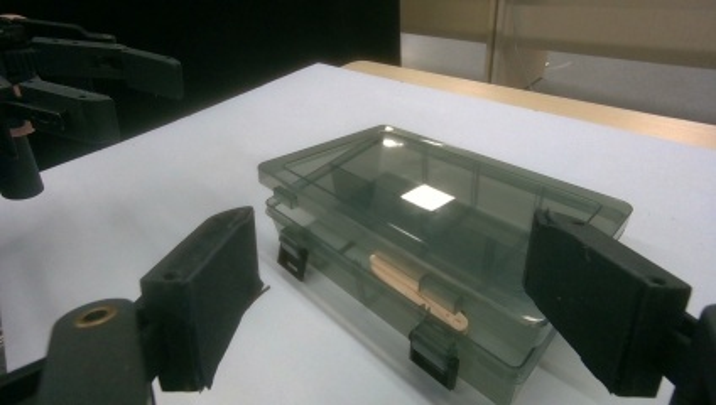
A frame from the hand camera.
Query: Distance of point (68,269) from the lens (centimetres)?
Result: 29.6
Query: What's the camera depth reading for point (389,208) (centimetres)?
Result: 27.5
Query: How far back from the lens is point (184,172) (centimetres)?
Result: 39.5
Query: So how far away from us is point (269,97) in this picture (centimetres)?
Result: 54.3
